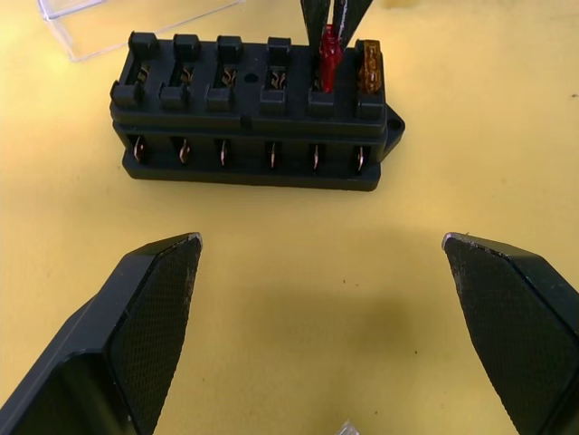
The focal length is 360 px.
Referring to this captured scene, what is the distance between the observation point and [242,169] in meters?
0.121

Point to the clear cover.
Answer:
(109,22)

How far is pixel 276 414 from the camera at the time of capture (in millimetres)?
96

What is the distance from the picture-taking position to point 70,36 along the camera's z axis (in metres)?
0.161

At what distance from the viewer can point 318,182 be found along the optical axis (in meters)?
0.121

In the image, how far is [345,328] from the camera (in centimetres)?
10.6

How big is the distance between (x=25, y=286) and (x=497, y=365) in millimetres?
134

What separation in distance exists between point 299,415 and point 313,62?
0.349 ft

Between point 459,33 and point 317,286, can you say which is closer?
point 317,286

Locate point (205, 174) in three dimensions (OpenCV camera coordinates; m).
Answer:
(-0.028, -0.014, 0.122)

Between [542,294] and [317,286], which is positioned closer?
[542,294]

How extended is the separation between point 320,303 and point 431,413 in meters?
0.042

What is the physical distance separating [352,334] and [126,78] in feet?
0.351

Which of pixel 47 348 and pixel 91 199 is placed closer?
pixel 47 348

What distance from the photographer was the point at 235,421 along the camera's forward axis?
96 mm

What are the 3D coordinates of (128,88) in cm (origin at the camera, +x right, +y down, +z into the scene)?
(-4.9, -3.8, 10.7)

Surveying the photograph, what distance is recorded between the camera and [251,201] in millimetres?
127

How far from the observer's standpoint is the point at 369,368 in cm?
10.0
